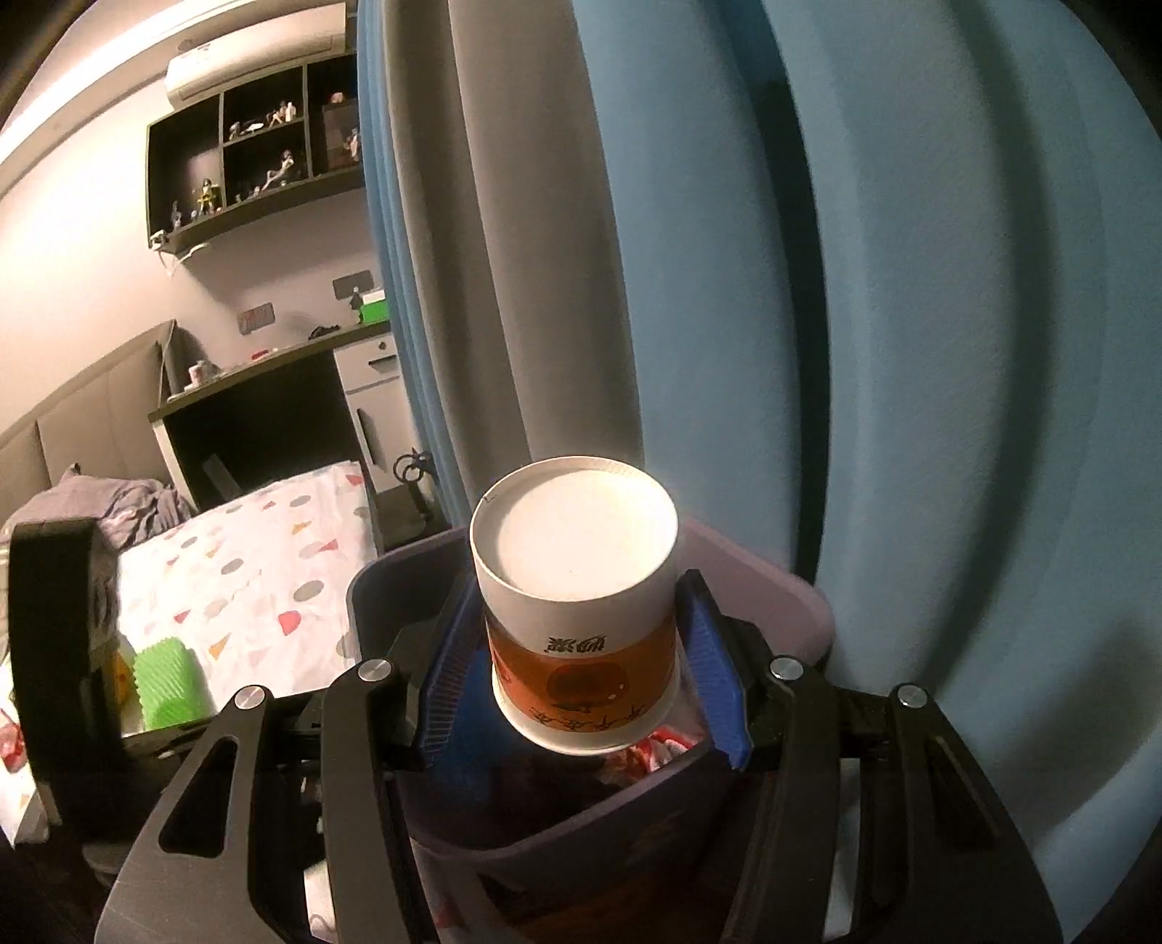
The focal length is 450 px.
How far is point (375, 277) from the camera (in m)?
1.651
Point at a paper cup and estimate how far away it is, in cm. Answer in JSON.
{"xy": [574, 539], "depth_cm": 10.8}
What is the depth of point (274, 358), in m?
1.136
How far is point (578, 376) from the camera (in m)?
0.343
